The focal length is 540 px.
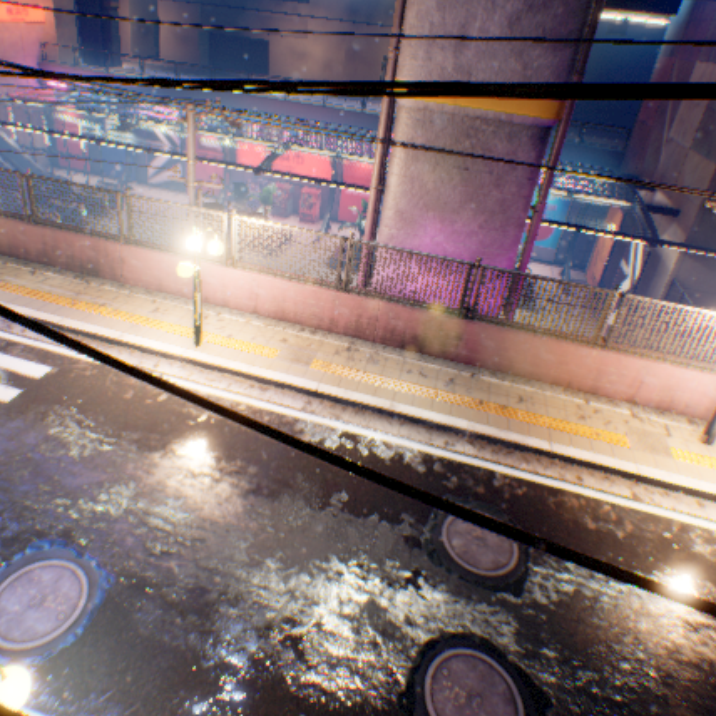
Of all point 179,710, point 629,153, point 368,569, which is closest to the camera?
point 179,710

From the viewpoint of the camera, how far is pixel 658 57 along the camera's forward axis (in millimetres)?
25808

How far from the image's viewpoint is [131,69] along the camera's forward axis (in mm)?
42702

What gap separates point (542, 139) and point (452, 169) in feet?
5.90

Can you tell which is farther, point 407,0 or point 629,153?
point 629,153

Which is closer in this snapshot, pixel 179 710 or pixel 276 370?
pixel 179 710

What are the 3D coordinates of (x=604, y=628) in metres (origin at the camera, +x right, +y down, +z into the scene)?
(3.00, 3.24, 7.16)

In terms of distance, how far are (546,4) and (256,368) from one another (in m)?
8.36

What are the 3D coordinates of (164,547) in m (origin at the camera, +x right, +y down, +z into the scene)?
(-2.50, 2.39, 7.17)

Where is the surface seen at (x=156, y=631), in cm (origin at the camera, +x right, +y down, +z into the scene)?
(-226, 299, 633)

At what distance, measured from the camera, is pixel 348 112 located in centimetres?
3064

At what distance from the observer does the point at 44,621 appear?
623 cm

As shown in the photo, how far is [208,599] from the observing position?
6704mm

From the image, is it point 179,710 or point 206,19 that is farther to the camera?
point 206,19

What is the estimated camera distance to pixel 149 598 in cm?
662

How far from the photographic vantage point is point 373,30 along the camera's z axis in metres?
45.6

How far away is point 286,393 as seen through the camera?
1001cm

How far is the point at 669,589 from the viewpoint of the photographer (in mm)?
1813

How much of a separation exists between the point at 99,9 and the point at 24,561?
47606mm

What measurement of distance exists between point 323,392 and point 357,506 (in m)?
2.40

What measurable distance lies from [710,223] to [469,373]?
1379cm

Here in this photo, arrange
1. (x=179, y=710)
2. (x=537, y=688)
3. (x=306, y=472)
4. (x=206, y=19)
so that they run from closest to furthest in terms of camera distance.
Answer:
1. (x=179, y=710)
2. (x=537, y=688)
3. (x=306, y=472)
4. (x=206, y=19)

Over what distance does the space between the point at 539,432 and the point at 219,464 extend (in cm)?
547
